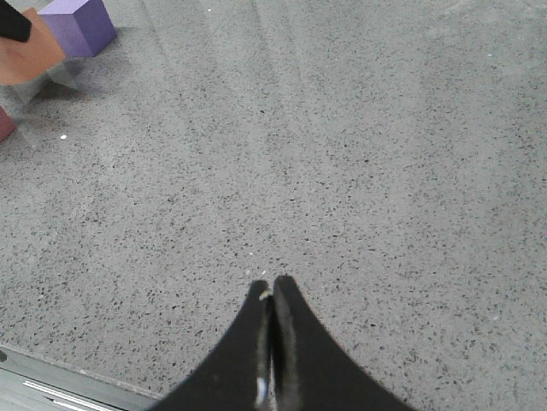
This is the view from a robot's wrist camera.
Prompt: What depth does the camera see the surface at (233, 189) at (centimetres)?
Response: roughly 35.7 centimetres

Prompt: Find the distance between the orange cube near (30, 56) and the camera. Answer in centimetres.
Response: roughly 47.4 centimetres

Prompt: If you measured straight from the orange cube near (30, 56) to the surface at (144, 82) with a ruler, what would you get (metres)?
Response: roughly 0.124 metres

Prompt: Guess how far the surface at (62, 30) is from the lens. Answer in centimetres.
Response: roughly 55.5 centimetres

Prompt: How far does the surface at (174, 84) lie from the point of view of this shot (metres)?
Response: roughly 0.488 metres

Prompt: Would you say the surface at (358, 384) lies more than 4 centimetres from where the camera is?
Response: yes

